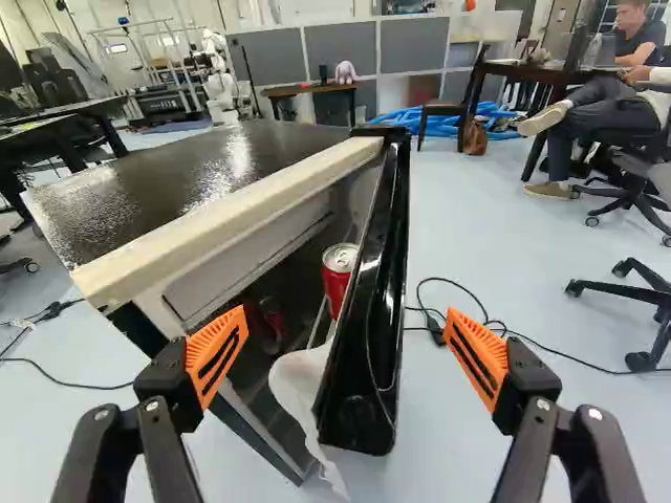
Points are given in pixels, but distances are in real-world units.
line length the spot at x=578, y=298 to the spot at x=601, y=439: 143.1 cm
nearest to cam (the spot at x=219, y=138|the red can located at x=336, y=284): The red can located at x=336, y=284
depth at the spot at x=578, y=87: 162.7 cm
